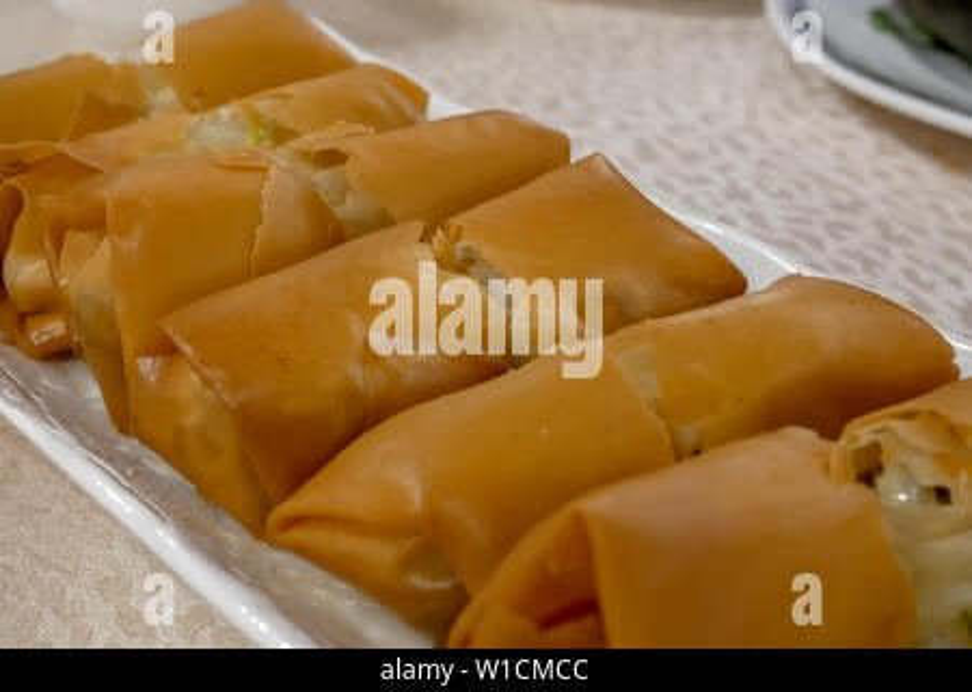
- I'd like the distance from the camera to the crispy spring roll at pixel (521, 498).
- ~27.4 centimeters
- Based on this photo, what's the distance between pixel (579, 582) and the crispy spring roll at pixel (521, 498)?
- ~2.1 centimeters
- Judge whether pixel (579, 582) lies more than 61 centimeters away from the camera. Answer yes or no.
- No
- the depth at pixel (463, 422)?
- ~28.2 centimeters
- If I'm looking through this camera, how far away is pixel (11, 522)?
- ~31.5 centimeters
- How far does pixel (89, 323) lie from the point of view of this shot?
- ~32.4 centimeters
